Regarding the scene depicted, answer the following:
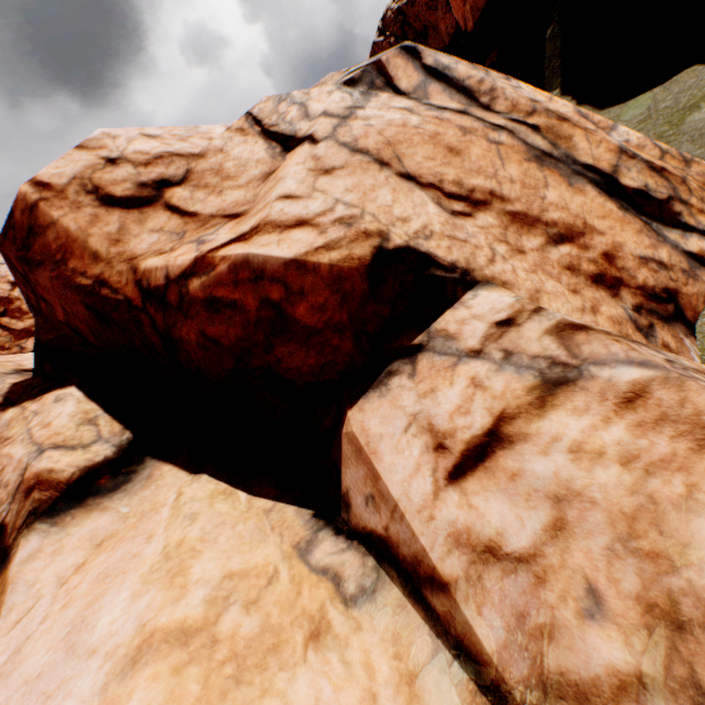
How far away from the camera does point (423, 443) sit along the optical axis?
3402 millimetres

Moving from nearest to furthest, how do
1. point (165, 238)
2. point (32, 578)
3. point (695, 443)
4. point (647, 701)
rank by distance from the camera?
1. point (647, 701)
2. point (695, 443)
3. point (32, 578)
4. point (165, 238)

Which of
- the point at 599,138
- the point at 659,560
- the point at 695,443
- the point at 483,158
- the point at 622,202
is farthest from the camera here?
the point at 599,138

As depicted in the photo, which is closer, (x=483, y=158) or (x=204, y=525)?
(x=204, y=525)

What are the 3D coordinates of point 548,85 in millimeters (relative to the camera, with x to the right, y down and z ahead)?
(10530, -14387, 18984)

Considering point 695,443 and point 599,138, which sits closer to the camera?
point 695,443

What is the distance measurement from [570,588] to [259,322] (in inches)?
148

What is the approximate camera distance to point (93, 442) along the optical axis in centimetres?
461

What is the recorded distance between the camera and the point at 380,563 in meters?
3.45

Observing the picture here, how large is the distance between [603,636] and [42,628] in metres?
4.26

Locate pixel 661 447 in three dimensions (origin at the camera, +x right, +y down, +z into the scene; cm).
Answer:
(224, 69, 256)

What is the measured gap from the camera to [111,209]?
5465 millimetres

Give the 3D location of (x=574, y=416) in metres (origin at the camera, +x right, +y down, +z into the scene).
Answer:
(1.85, 0.54, 2.94)

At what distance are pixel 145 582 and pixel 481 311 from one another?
4.25 m

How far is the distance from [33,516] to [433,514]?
4101 mm

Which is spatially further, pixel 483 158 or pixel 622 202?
pixel 622 202

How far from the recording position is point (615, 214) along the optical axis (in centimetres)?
635

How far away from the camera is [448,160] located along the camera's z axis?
5824mm

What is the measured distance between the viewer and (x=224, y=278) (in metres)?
4.38

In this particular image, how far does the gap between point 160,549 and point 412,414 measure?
9.20ft

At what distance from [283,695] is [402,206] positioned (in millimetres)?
5116

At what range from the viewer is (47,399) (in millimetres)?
5078

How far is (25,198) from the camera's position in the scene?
5246mm
